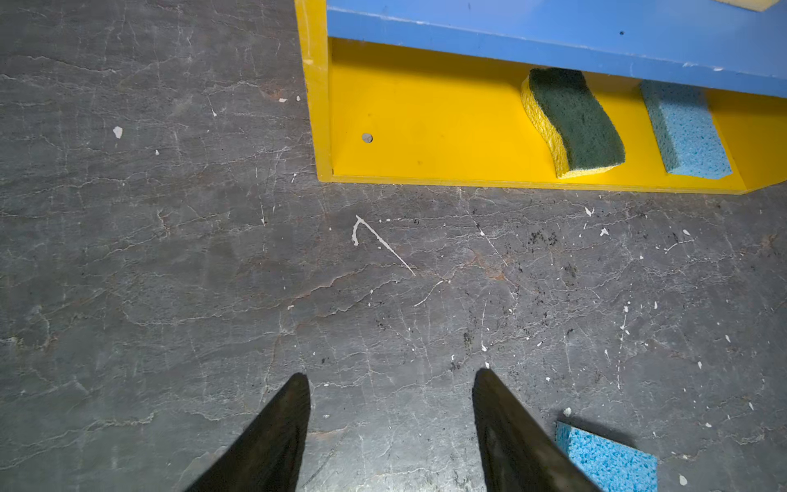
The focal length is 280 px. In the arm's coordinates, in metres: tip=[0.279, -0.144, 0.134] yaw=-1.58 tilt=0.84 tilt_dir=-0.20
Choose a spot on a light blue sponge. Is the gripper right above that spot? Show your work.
Light blue sponge: at (685, 132)
Going straight down, the gripper lands at: (360, 365)
Error right in the image: about 0.356 m
Error up in the image: about 0.222 m
Image right, in the arm's axes = (cos(yaw), sin(yaw)) = (cos(-1.58), sin(-1.58)) = (-0.009, -1.000)
Image up, in the arm's axes = (-sin(yaw), cos(yaw)) = (1.000, -0.009)
Move = error right * image right + error up * image up = 0.356 * (-0.009, -1.000) + 0.222 * (1.000, -0.009) = (0.219, -0.358) m
New position = tip + move = (0.279, -0.144) + (0.219, -0.358) = (0.498, -0.502) m
Distance to move = sqrt(0.219^2 + (-0.358)^2) = 0.420 m
Lined up (within 0.02 m)? 0.420 >= 0.02, so no
